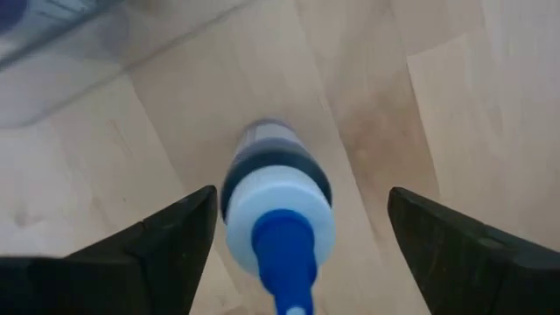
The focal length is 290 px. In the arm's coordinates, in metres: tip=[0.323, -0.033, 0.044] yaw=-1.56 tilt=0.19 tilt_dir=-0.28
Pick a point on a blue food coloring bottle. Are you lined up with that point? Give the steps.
Blue food coloring bottle: pixel (279, 218)
Where the gripper would land: (307, 206)
Offset right in the image ≈ -0.012 m
Offset up in the image ≈ 0.011 m, ignoring height (the point only appears below the landing spot because of the viewpoint)
Image right, in the arm's axes = (cos(yaw), sin(yaw)) = (cos(-1.56), sin(-1.56)) = (0.011, -1.000)
Image up, in the arm's axes = (-sin(yaw), cos(yaw)) = (1.000, 0.011)
Move = offset right × image right + offset up × image up = -0.012 × (0.011, -1.000) + 0.011 × (1.000, 0.011) = (0.011, 0.012) m
Goal = tip + move = (0.323, -0.033) + (0.011, 0.012) = (0.334, -0.021) m
Length of the move = √(0.011² + 0.012²) = 0.016 m
Lined up (within 0.02 m)? 0.016 < 0.02, so yes
